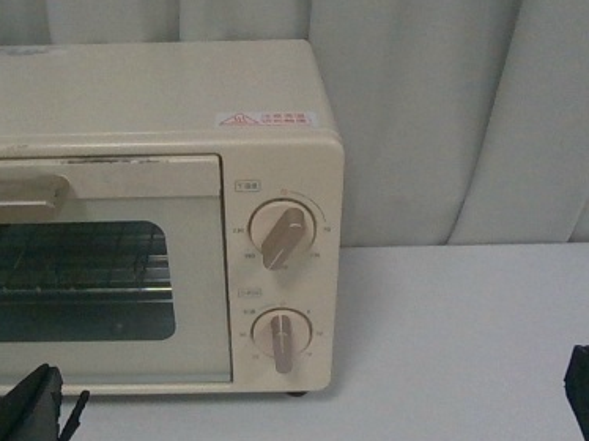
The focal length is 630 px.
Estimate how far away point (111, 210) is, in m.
0.335
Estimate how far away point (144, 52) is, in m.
0.455
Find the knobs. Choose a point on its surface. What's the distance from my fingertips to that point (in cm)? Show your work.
Where the fingertips would meet: pixel (287, 369), depth: about 10.0 cm
Knobs: pixel (281, 235), depth: about 33.6 cm
Ahead = object depth - fingertip depth = 33.6 - 10.0 = 23.6 cm
Right of the fingertips: about 1.5 cm
Down from the fingertips: about -1.9 cm
Total distance = sqrt(ahead^2 + right^2 + down^2) = sqrt(23.6^2 + 1.5^2 + (-1.9)^2) = 23.7 cm
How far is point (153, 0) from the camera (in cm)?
46.8
